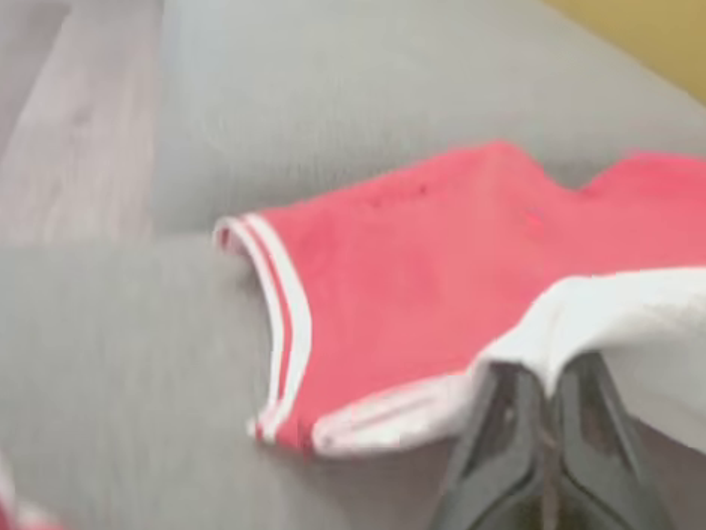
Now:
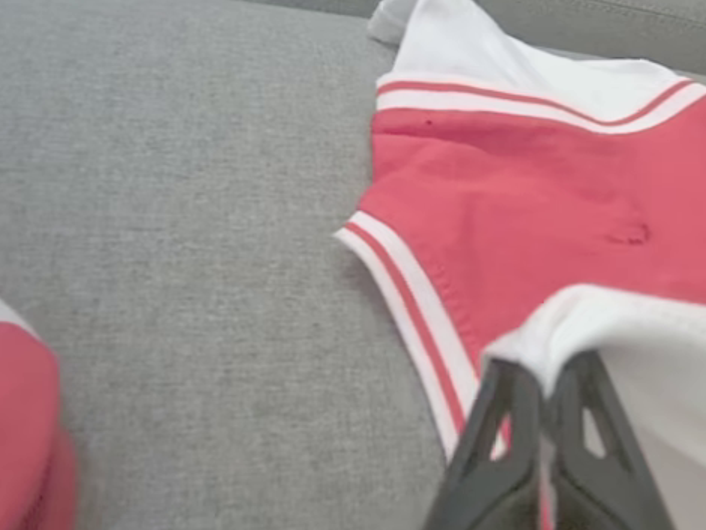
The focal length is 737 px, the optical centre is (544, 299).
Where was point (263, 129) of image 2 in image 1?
[228, 337]
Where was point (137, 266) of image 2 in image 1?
[138, 466]
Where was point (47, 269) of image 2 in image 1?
[66, 483]
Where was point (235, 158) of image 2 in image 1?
[207, 365]
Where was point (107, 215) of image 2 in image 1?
[109, 431]
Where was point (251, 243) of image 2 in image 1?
[228, 430]
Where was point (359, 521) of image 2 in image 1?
out of view
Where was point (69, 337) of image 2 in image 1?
out of view
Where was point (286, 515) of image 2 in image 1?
out of view
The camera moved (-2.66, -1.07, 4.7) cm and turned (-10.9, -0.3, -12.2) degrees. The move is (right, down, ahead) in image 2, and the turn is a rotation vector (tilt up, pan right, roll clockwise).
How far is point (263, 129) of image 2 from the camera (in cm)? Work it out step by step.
In image 1: (228, 337)
Lens distortion: small
Without the rotation = (228, 337) rotated by (10.9, 0.3, 12.2) degrees = (241, 129)
Parallax in x = 241 - 263 = -22 px
Pixels from centre = 241 - 544 = -303 px
Depth = (focal length * move right - pixels from centre * move ahead) / parallax = (737 * (-2.66) - (-303) * 4.7) / (-22) = (-1960.42 - (-1424.1)) / (-22) = -536.32 / (-22) = 24.4 cm
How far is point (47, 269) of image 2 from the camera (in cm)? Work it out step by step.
In image 1: (66, 483)
Lens distortion: too large to triangulate
Estimated depth ~ 17.8 cm
